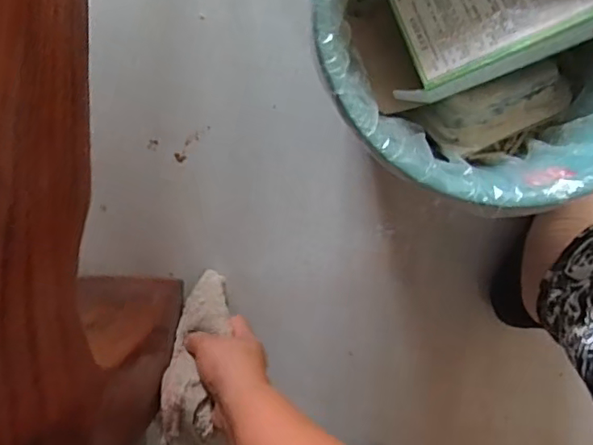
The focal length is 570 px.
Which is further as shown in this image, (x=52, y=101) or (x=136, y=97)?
(x=136, y=97)

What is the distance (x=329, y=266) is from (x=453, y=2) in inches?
11.89

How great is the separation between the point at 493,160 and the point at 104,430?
1.051 ft

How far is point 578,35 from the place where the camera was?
369mm

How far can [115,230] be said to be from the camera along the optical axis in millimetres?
600

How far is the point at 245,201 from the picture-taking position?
1.965 ft

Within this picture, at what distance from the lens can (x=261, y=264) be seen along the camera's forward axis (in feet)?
2.00

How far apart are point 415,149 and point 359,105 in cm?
4.2

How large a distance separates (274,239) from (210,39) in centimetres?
21.1

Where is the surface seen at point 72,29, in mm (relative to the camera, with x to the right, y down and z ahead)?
(-121, -105, 316)

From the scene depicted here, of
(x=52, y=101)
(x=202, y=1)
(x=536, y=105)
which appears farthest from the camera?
(x=202, y=1)

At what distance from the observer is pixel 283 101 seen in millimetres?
571

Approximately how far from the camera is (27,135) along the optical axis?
0.30 meters

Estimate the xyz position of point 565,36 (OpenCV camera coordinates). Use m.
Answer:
(0.180, -0.124, 0.368)

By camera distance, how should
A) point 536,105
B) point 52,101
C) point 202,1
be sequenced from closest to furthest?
point 52,101 → point 536,105 → point 202,1

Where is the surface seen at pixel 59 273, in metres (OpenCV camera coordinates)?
(-0.129, 0.028, 0.325)

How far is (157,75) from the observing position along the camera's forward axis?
57.6 cm

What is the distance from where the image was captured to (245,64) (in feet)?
1.86

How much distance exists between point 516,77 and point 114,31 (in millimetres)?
385

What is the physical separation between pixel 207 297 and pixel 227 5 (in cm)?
28.3

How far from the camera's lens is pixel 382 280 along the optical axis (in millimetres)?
594

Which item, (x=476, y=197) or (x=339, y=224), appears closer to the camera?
(x=476, y=197)
